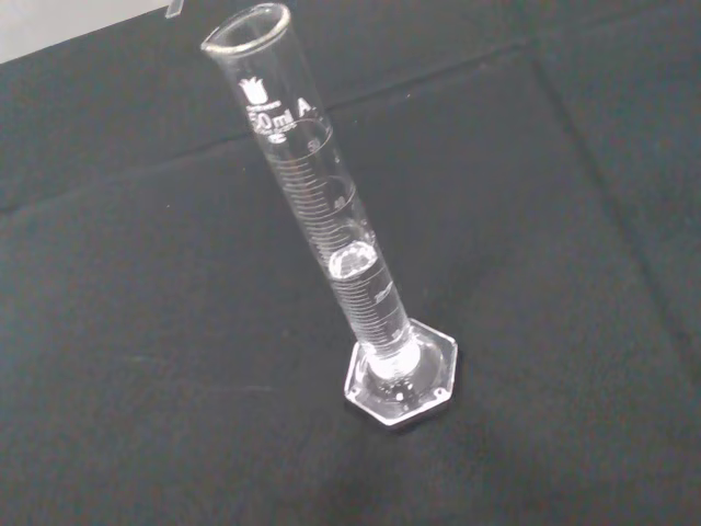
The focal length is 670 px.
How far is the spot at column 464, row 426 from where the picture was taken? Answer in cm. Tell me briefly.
The camera is 31.8 centimeters from the spot at column 464, row 426.
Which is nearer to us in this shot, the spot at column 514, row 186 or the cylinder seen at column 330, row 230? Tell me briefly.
That would be the cylinder seen at column 330, row 230.
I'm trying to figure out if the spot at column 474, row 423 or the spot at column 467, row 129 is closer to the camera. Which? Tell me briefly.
It's the spot at column 474, row 423.
